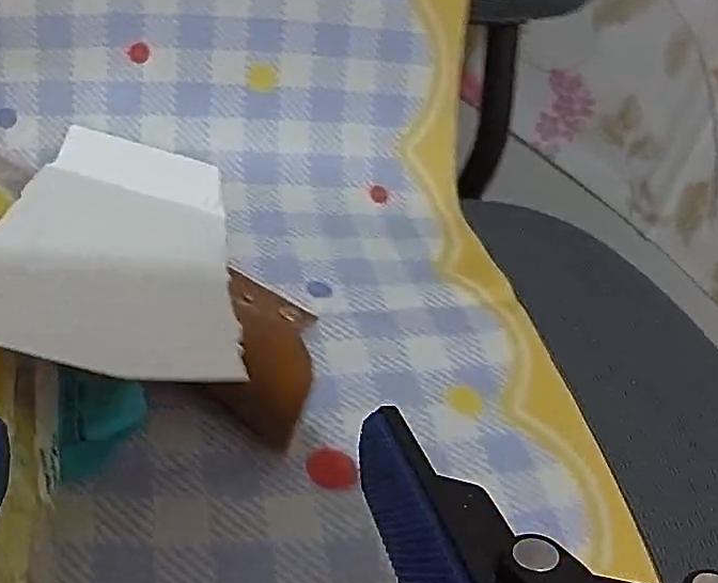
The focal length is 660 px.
From the lens, the spot at (152, 551) is about 152 mm away.
The additional distance from the camera to the spot at (128, 166), beyond the spot at (15, 229), is 86 mm.
The spot at (84, 91) sits 257 mm from the camera.
The distance from the camera to the spot at (119, 384) is 179 mm.
In camera coordinates, the spot at (407, 120) has a depth of 308 mm.
